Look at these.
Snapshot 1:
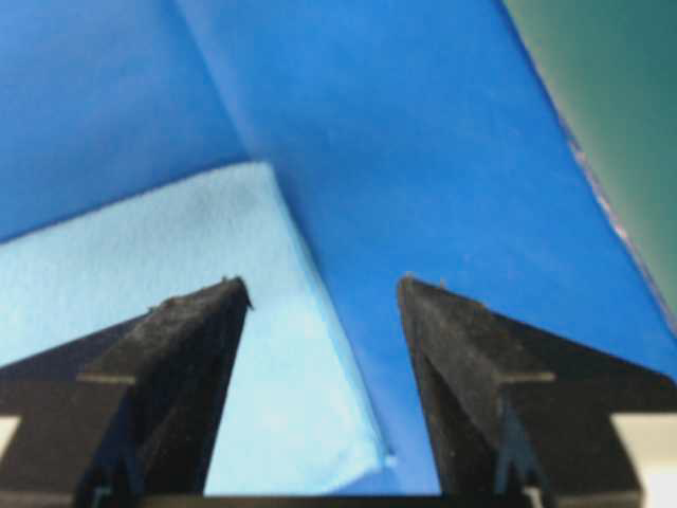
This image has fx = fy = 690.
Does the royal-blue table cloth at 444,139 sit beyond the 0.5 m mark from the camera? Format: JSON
{"estimate": false}
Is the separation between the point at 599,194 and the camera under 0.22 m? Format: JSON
{"estimate": false}
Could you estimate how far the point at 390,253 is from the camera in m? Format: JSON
{"estimate_m": 0.297}
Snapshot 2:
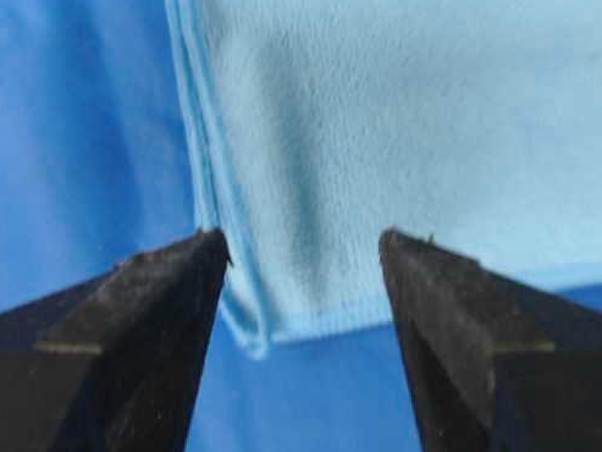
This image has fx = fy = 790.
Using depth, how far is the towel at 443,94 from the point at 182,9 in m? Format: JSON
{"estimate_m": 0.083}
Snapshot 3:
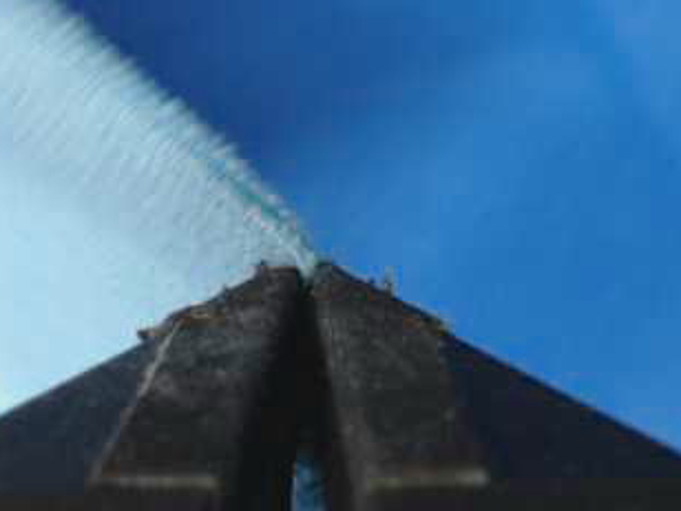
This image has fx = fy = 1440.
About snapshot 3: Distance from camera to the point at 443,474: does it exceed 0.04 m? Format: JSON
{"estimate": true}
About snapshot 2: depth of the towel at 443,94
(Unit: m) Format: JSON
{"estimate_m": 0.238}
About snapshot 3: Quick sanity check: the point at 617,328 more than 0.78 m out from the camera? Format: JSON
{"estimate": false}
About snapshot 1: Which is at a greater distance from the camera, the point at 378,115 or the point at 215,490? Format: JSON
{"estimate": "point at 378,115"}
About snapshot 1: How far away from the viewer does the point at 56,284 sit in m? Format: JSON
{"estimate_m": 0.271}
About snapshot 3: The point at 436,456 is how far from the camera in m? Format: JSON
{"estimate_m": 0.087}
